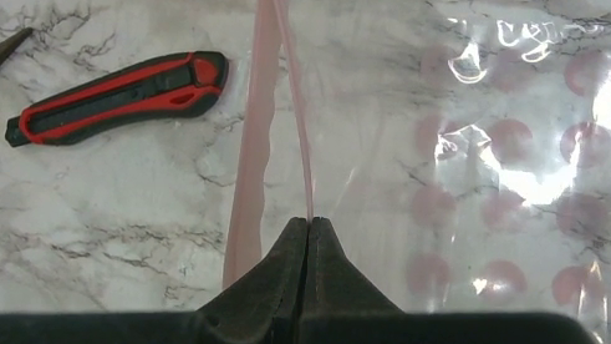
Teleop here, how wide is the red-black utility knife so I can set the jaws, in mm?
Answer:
33 millimeters
